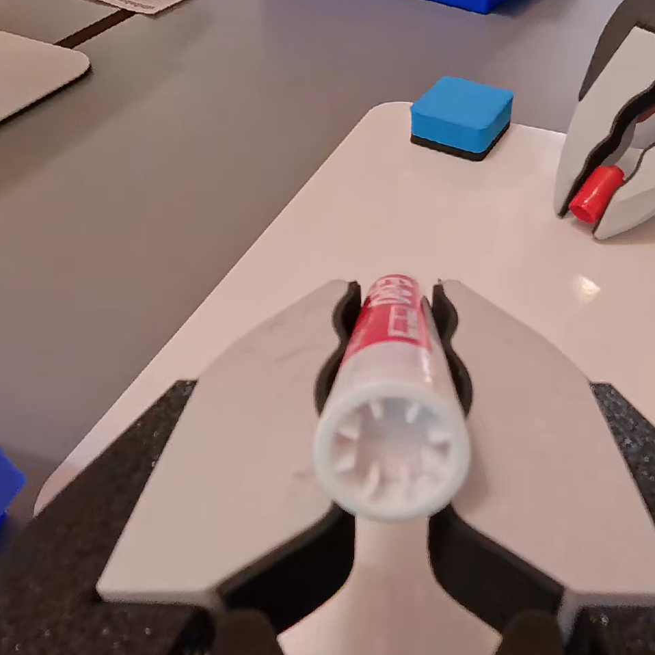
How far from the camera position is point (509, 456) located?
0.077 metres

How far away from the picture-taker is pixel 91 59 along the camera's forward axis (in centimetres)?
45.4

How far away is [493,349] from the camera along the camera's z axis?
0.098 meters

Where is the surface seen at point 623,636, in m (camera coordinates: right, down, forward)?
(0.032, 0.033, 0.055)

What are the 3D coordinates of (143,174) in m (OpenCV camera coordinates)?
(-0.107, -0.091, 0.346)

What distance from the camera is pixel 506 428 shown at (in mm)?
81

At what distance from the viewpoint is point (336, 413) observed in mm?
64

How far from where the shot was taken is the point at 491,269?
263 mm

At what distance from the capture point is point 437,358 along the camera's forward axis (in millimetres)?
77

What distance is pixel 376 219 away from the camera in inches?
11.68

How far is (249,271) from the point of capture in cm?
28.1
